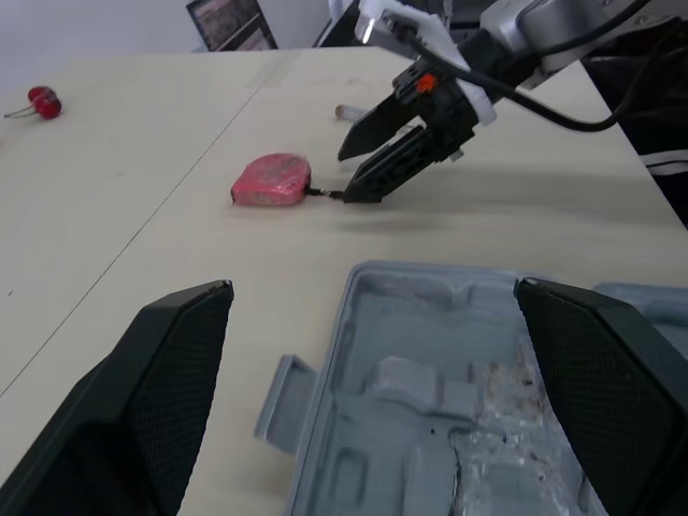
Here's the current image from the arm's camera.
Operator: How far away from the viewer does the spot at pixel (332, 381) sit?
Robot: Estimated at 21.7 centimetres.
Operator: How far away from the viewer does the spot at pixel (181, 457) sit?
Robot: Estimated at 7.2 centimetres.
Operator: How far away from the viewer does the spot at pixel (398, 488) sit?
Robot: Estimated at 18.1 centimetres.
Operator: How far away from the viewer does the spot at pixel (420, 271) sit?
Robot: Estimated at 25.5 centimetres.
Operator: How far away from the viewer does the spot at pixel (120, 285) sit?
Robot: Estimated at 31.7 centimetres.
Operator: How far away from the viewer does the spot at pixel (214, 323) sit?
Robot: Estimated at 9.0 centimetres.
